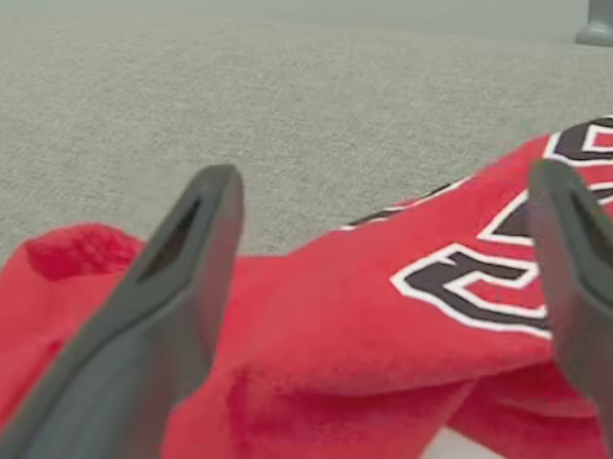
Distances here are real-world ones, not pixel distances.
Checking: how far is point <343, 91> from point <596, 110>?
Roughly 123 millimeters.
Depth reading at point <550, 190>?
Maybe 96 millimeters.
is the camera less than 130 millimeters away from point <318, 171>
no
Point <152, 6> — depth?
Point <152, 6> sits about 902 millimeters away.
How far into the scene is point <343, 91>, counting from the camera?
360 millimeters, roughly.
